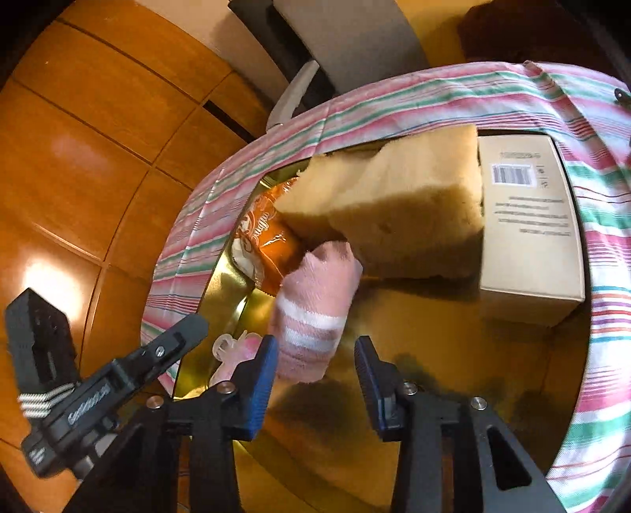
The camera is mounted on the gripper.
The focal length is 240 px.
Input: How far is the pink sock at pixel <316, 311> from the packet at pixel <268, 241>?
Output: 7.6 centimeters
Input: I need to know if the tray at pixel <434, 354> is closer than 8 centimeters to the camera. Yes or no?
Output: no
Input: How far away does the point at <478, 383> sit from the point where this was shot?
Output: 10.6 centimeters
